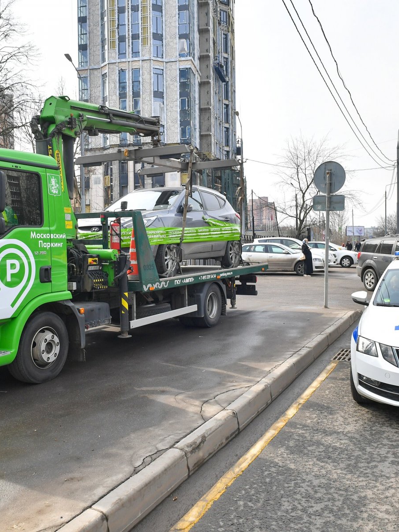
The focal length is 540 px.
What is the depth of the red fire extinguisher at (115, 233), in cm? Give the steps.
Endpoints: (117, 218), (117, 250)
Physical size ≈ 43.6 cm
Size in the image = 250 - 218 = 32 px
Depth = focal length * physical size / size in the image = 540 * 43.6 / 32 = 735.8 cm
